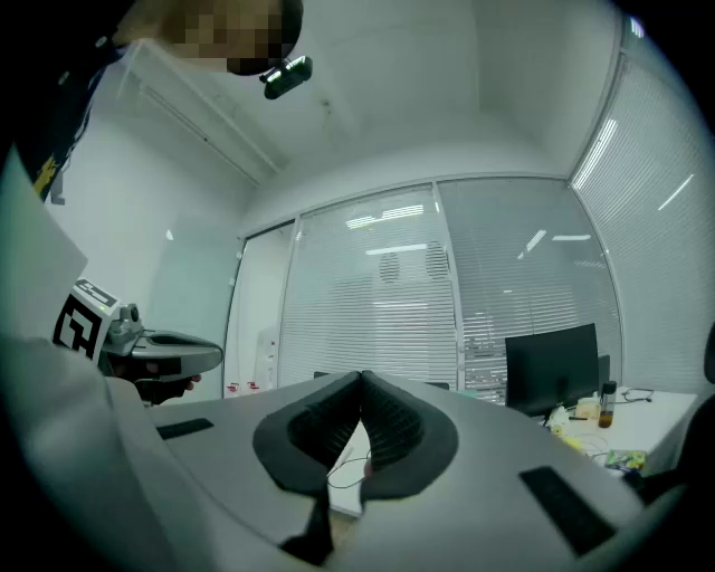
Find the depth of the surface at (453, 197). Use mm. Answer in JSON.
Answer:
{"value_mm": 1132}
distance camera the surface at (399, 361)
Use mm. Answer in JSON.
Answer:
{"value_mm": 961}
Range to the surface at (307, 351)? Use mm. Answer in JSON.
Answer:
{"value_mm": 1211}
